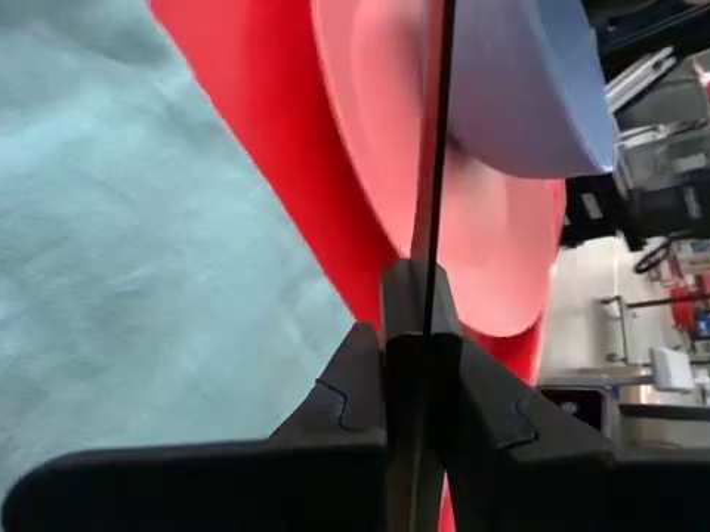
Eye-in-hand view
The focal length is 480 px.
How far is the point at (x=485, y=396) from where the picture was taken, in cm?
7.2

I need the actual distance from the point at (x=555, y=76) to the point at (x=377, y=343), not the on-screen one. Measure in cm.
15.0

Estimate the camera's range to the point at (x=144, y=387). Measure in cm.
11.9

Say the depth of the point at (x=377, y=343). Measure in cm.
9.5

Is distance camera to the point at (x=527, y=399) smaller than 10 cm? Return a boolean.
true

